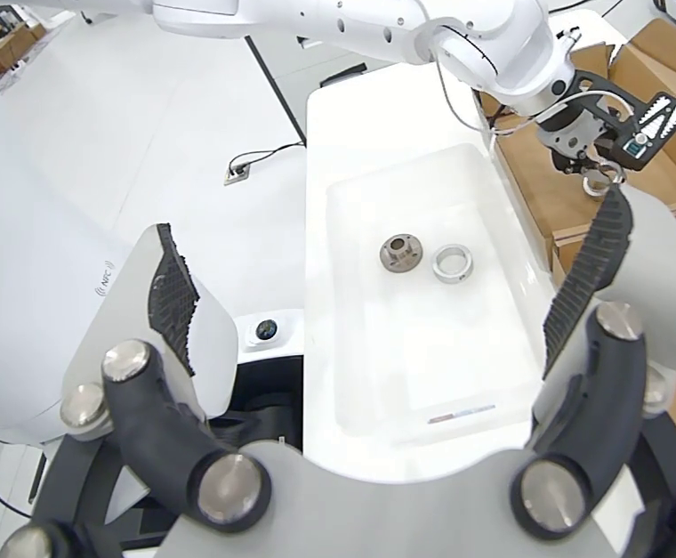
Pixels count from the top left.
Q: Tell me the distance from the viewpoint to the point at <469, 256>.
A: Approx. 50.1 cm
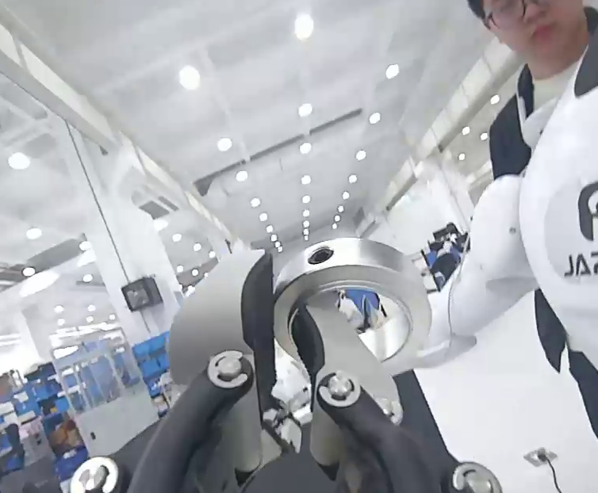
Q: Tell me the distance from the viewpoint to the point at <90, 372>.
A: Approx. 520.8 cm
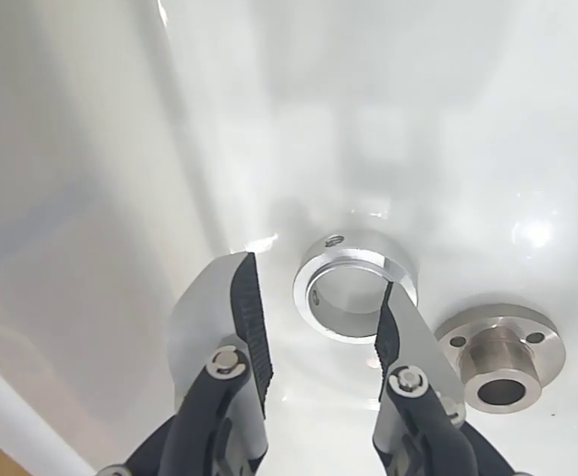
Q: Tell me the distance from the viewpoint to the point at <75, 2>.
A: Approx. 12.2 cm
